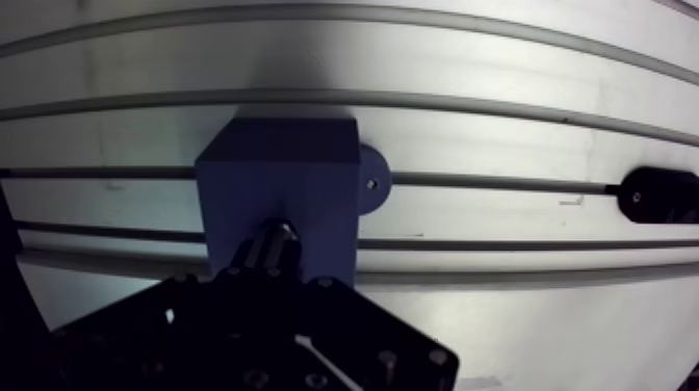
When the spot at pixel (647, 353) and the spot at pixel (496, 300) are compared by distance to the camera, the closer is the spot at pixel (496, 300).
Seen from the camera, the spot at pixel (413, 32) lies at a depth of 20.7 cm.
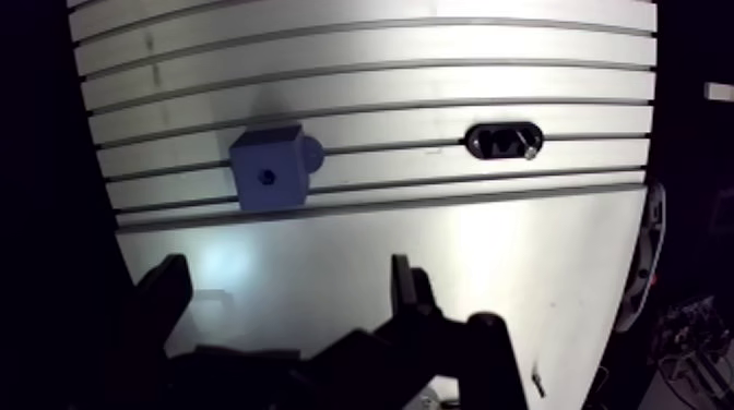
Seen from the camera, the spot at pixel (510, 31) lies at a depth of 44.7 cm.
